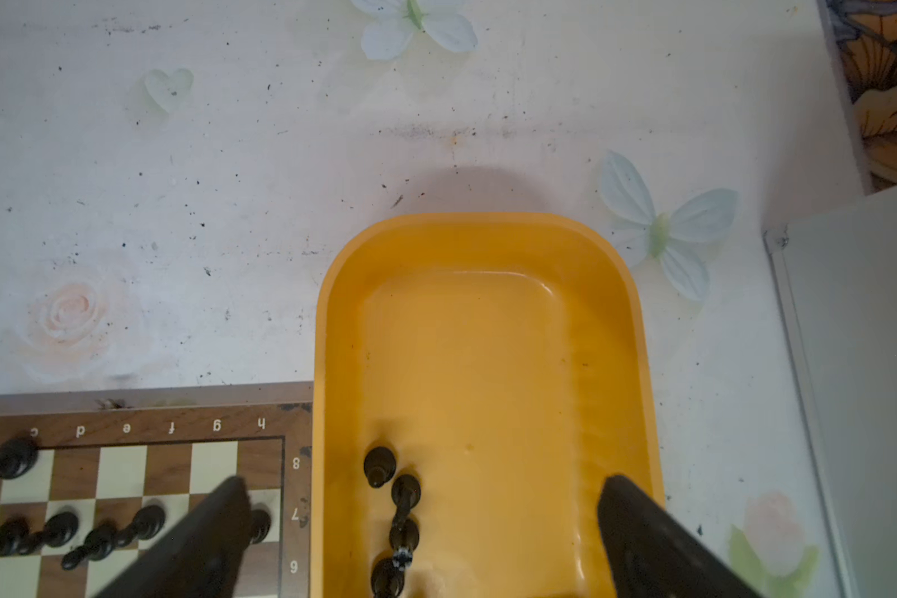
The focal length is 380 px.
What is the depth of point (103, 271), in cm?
24.6
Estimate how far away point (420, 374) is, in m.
0.240
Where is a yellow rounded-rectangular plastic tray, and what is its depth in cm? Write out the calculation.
Location: (340, 305)
Edges: (313, 405), (653, 405)
Size in pixels = 653 − 313 = 340 px
Physical size ≈ 16.4 cm
Depth = focal length × physical size / size in pixels = 380 × 16.4 / 340 = 18.3 cm
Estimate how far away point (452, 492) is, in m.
0.230
